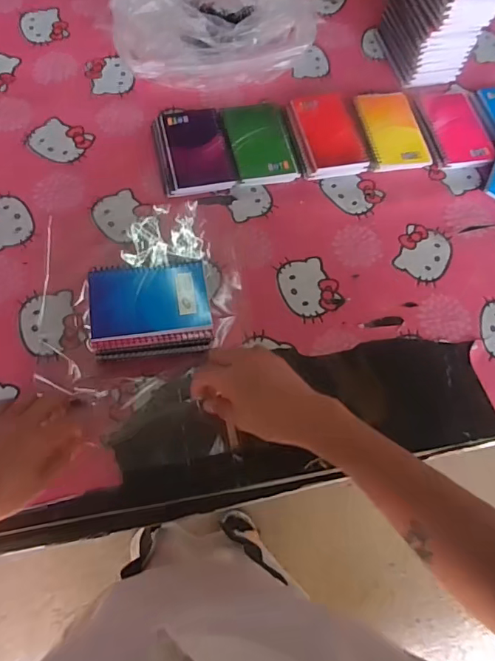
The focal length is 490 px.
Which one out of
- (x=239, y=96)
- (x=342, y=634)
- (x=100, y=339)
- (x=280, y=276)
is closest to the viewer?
(x=342, y=634)

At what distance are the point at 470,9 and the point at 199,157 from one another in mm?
428

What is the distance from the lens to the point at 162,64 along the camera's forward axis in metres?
0.698

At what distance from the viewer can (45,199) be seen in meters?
0.630

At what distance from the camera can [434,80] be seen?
30.37 inches

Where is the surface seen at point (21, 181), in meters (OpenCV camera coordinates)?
(-0.312, -0.205, 0.637)

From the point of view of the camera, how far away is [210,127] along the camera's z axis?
2.213 feet

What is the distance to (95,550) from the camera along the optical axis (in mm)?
1333

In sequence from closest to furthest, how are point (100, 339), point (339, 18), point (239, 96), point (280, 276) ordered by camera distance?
point (100, 339) → point (280, 276) → point (239, 96) → point (339, 18)

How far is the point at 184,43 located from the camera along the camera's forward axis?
2.238 feet

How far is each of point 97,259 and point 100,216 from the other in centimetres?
6.4

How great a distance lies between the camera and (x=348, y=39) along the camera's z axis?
80.0cm

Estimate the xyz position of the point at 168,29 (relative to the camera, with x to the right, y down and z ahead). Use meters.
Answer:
(-0.114, -0.436, 0.655)

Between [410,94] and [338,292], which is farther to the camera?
[410,94]

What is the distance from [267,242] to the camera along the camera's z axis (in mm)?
651

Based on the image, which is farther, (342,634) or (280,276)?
(280,276)

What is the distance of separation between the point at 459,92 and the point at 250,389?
61.6cm

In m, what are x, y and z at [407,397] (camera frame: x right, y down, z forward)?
(0.187, 0.075, 0.613)

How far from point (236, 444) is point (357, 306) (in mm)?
231

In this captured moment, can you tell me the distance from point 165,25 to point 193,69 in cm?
7.6

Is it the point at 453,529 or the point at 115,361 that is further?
the point at 115,361

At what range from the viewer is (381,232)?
679mm

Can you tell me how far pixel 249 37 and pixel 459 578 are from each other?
0.671m
